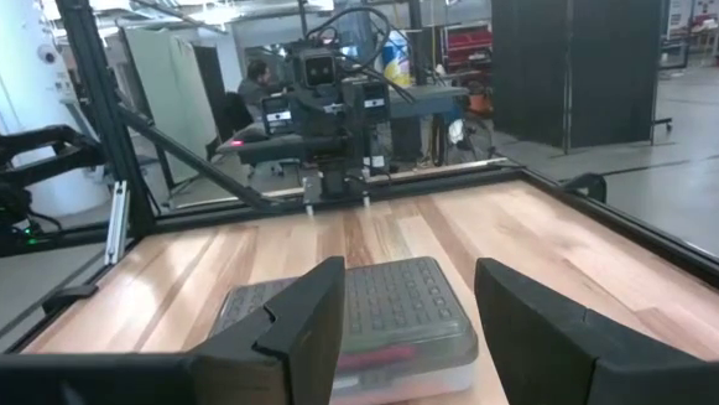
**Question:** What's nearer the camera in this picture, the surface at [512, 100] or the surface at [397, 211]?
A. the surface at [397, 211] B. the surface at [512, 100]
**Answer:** A

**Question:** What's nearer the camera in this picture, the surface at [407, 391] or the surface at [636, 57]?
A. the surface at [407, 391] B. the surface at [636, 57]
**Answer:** A

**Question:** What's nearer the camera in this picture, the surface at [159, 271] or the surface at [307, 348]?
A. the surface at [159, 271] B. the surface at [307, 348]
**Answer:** B

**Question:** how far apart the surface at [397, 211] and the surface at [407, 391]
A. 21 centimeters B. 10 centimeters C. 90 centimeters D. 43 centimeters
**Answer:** D

